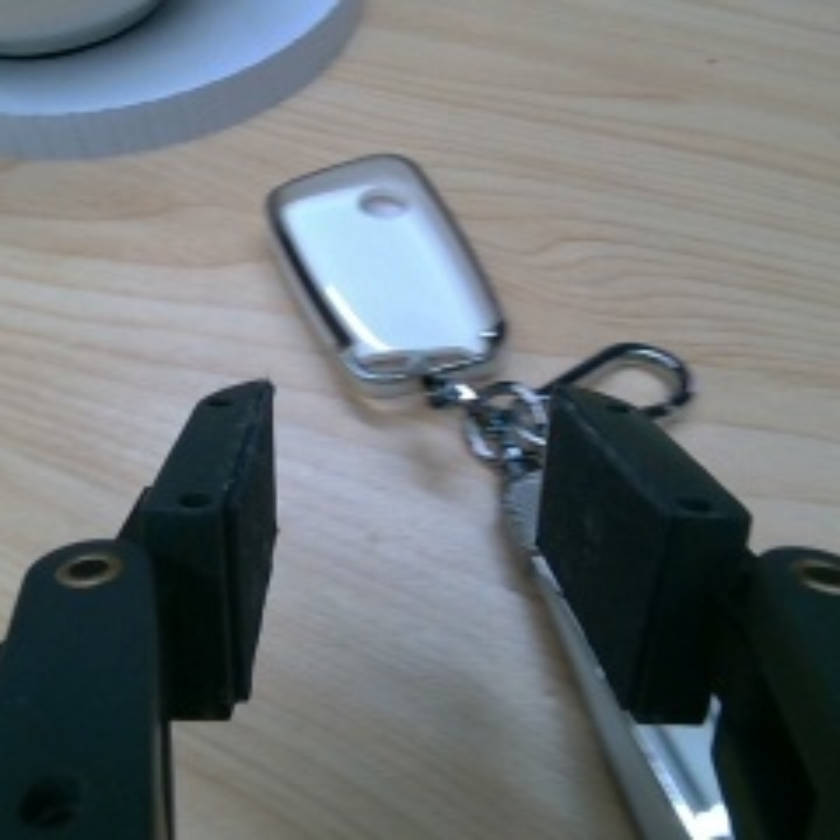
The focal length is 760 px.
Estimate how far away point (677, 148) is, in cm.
21.2
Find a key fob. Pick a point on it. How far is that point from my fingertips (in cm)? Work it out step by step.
Where the fingertips would meet: pixel (408, 464), depth ~ 11.2 cm
Key fob: pixel (390, 285), depth ~ 17.0 cm
Forward = object depth - fingertip depth = 17.0 - 11.2 = 5.8 cm
Right of the fingertips ~ 0.0 cm
Down from the fingertips ~ -3.7 cm
Distance = sqrt(forward**2 + right**2 + down**2) = sqrt(5.8**2 + 0.0**2 + (-3.7)**2) = 6.9 cm
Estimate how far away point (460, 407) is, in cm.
16.5
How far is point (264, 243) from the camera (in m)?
0.20
